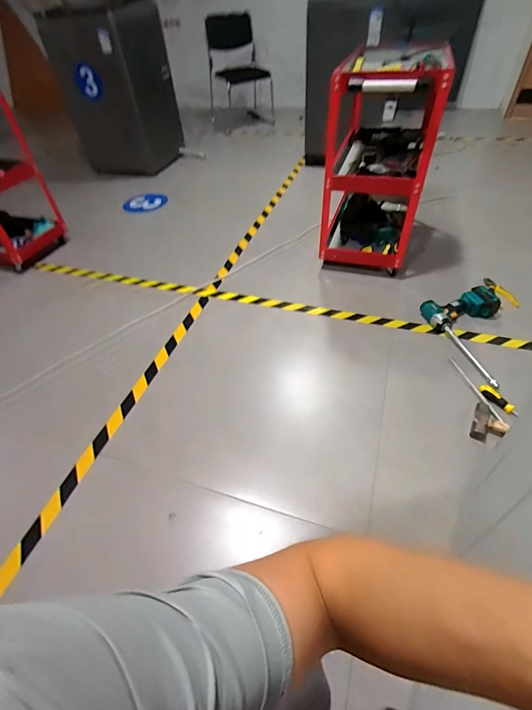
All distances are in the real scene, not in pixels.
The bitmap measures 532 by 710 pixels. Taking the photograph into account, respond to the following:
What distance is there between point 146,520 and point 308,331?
32.10 inches

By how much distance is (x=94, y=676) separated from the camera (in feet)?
0.478

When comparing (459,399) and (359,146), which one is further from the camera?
(359,146)

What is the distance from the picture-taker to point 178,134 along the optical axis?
2396mm

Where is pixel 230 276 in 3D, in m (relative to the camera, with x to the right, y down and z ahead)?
(-0.158, -0.351, 1.553)

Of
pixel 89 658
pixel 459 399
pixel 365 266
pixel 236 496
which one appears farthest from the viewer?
pixel 365 266

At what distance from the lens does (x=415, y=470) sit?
88.5cm

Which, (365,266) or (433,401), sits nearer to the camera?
(433,401)

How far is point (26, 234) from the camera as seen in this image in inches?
65.35

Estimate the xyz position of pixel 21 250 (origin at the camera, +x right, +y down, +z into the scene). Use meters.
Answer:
(-1.145, -0.488, 1.622)

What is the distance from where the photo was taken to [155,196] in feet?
6.938

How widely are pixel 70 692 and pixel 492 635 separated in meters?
0.194

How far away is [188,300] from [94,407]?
556mm

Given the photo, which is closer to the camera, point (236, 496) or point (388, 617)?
point (388, 617)

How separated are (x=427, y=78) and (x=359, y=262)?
62.3 cm

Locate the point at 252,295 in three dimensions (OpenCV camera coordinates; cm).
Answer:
(-5.7, -25.1, 146.6)

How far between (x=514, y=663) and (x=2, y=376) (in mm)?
1428

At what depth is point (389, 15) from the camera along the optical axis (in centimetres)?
176.9

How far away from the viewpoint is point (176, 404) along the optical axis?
1.104 meters

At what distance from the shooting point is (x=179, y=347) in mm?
1290

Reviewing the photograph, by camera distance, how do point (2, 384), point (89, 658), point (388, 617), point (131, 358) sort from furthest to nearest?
point (131, 358)
point (2, 384)
point (388, 617)
point (89, 658)

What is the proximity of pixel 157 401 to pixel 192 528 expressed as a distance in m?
0.415

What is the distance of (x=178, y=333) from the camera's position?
1.321 m
